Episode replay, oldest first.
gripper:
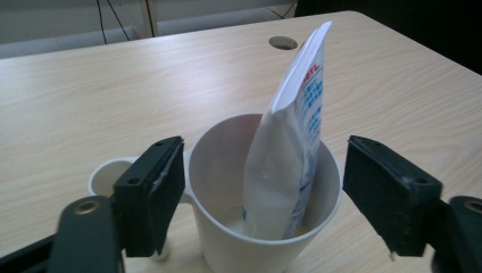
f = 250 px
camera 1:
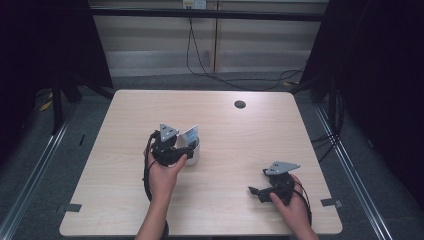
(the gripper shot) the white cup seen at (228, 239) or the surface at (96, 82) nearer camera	the white cup seen at (228, 239)
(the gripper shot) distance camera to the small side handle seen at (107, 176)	10.2 cm
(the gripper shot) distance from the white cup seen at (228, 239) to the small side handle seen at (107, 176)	5.6 cm
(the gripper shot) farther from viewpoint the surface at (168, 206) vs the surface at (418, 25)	the surface at (418, 25)
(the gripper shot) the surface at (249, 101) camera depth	30.5 cm
